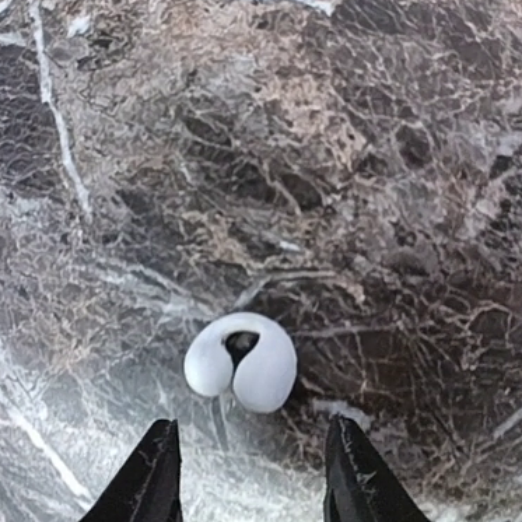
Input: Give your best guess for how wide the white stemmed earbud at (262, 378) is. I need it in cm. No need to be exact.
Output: 2 centimeters
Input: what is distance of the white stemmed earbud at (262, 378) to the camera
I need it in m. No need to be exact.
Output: 0.10 meters
